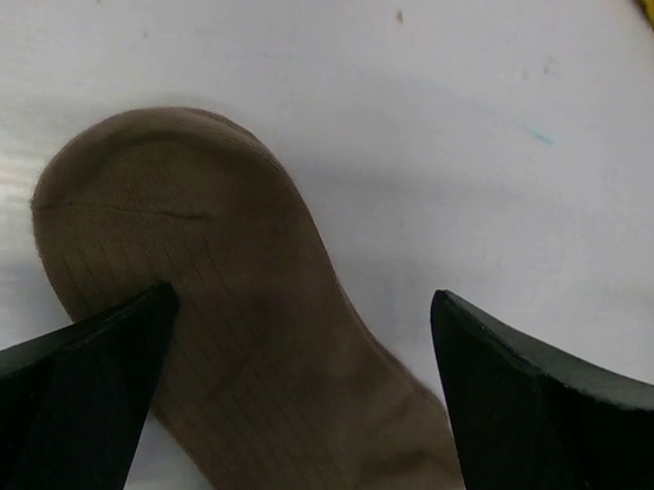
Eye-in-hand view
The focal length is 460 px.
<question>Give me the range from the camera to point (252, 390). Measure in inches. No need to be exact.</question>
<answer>6</answer>
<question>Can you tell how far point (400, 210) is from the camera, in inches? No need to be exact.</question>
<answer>7</answer>
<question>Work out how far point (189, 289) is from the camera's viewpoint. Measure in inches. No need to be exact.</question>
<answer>6</answer>
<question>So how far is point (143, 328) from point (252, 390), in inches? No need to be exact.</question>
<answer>2</answer>
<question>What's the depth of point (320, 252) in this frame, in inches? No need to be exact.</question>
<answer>6</answer>
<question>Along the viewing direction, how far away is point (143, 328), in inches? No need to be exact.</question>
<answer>5</answer>
